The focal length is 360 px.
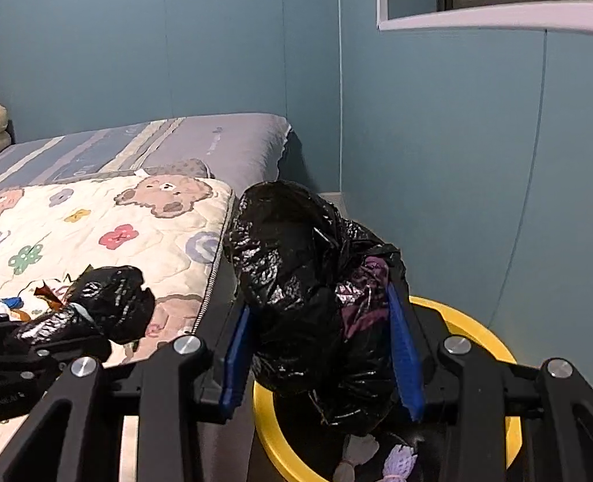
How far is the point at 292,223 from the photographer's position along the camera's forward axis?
4.25 inches

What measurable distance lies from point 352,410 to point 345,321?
32 millimetres

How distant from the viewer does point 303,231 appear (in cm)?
10.8

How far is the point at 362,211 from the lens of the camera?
1.28 meters

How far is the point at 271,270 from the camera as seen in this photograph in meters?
0.10

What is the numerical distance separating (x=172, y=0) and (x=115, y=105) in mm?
644

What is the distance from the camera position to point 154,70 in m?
1.57

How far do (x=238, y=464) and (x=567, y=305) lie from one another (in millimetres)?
411

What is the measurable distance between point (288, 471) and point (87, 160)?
1.38 m

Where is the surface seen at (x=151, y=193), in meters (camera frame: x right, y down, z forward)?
(-0.326, -0.097, 0.745)

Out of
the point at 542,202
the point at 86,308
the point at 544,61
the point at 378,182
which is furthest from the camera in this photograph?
the point at 378,182

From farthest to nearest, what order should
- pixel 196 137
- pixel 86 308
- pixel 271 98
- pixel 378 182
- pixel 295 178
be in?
pixel 295 178 > pixel 271 98 > pixel 196 137 > pixel 378 182 > pixel 86 308

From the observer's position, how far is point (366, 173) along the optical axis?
3.735 ft

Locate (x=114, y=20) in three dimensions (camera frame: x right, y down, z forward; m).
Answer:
(-0.989, -1.095, 1.410)

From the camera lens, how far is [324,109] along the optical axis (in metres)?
1.68

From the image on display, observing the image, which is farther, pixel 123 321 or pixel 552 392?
pixel 123 321

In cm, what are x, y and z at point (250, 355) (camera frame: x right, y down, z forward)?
(-1.3, 3.3, 9.7)

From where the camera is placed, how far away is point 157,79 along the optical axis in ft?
5.23

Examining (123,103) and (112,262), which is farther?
(123,103)

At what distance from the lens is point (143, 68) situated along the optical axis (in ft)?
5.12

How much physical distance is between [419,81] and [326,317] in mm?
582

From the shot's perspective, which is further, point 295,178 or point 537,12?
point 295,178

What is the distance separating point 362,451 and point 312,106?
5.129 feet
